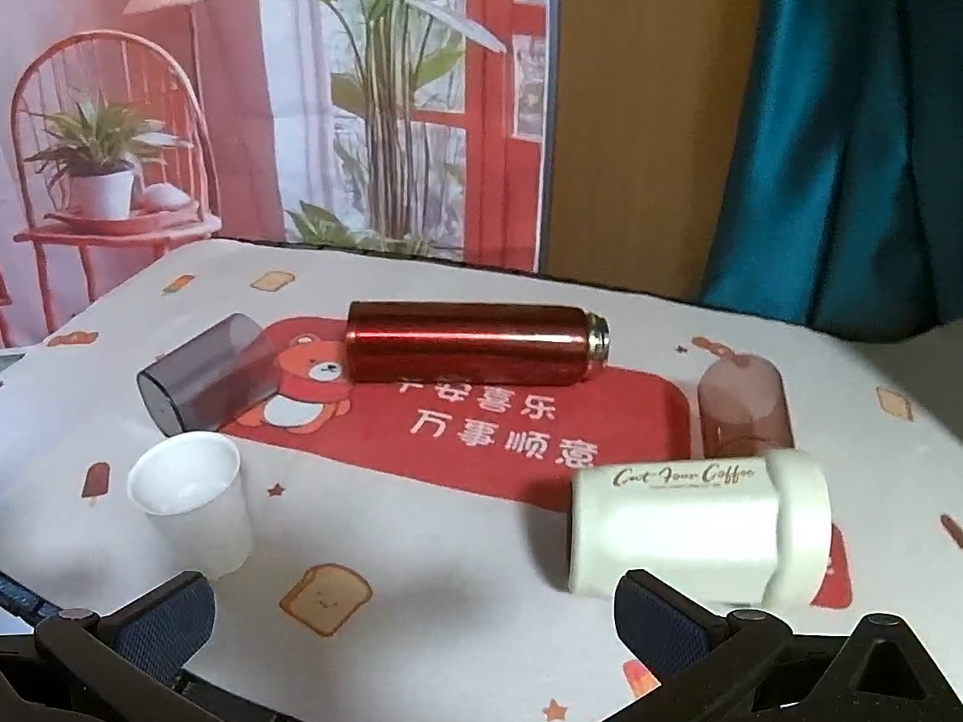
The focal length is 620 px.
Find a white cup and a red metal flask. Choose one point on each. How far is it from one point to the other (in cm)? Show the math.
White cup: at (183, 485), depth ≈ 35.0 cm
Red metal flask: at (394, 339), depth ≈ 46.0 cm
Offset across the image ≈ 15.8 cm
Depth offset = 46.0 - 35.0 = 11.0 cm
Total distance = sqrt(offset across the image^2 + depth offset^2) = sqrt(15.8^2 + 11.0^2) = 19.3 cm
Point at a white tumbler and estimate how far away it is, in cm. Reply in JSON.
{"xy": [734, 529], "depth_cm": 27.2}
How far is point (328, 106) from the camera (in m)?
0.776
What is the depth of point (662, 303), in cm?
59.4
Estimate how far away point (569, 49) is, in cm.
64.6
